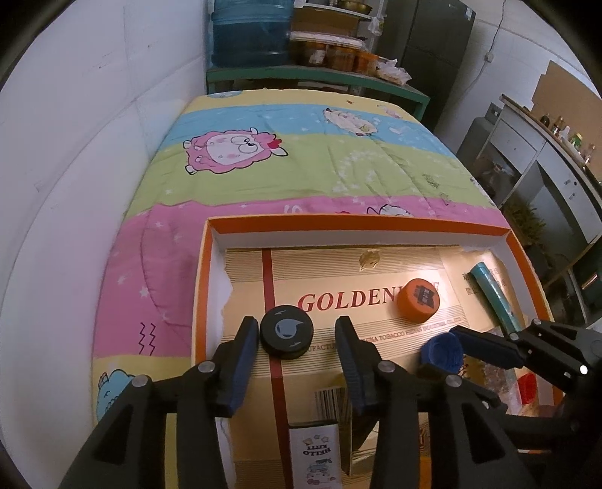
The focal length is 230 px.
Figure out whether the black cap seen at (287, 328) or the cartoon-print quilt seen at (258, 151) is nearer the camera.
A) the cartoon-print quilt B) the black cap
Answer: B
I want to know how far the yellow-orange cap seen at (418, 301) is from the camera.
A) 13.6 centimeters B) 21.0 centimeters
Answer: A
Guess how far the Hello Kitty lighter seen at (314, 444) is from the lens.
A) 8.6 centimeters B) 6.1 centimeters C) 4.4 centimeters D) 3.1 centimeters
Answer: A
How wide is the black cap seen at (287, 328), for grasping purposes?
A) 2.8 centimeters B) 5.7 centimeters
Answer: A
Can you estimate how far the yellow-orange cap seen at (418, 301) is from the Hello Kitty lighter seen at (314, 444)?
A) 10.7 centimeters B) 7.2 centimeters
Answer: A
